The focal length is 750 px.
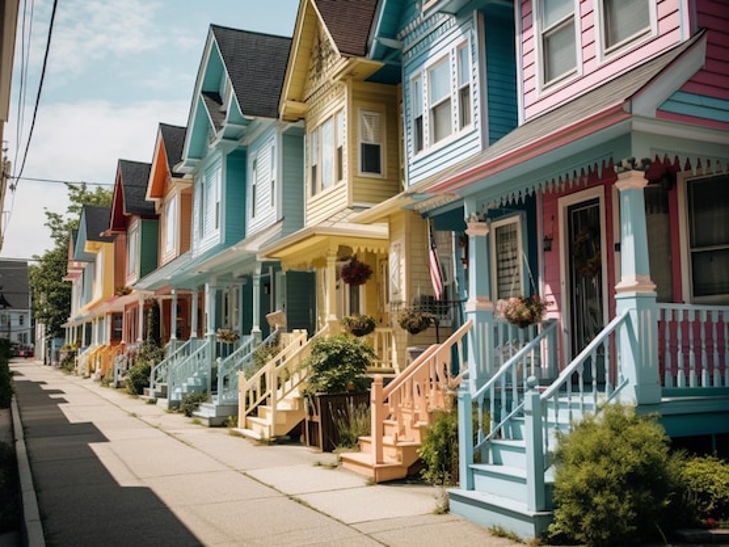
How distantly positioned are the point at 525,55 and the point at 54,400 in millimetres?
19588

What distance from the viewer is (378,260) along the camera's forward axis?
16.5 metres

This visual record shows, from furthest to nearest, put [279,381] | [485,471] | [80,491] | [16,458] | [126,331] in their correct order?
[126,331] > [279,381] > [16,458] > [80,491] > [485,471]

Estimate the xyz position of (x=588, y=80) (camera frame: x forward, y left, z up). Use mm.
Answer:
(10099, -3026, 2610)

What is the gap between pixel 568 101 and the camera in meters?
10.2

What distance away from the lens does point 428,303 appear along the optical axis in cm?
1345

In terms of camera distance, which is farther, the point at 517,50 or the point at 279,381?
the point at 279,381

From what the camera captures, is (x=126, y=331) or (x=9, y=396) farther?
(x=126, y=331)

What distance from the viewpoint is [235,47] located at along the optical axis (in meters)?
22.6

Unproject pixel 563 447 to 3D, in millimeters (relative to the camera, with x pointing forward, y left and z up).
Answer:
(7015, -1868, -1640)

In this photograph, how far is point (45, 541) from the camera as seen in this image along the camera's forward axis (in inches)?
293

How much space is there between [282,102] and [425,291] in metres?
7.94

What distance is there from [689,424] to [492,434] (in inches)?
80.6

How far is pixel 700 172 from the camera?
9007mm

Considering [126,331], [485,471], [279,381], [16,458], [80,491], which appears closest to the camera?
[485,471]

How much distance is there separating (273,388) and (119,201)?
87.5 ft

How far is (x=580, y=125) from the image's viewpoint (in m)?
7.72

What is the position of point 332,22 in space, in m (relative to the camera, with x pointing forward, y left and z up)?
(16.62, 0.72, 5.58)

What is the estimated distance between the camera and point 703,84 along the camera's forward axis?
820 centimetres

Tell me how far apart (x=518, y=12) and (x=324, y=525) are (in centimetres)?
813

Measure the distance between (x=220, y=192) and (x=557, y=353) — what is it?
1524 centimetres

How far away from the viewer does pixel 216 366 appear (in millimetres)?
20305
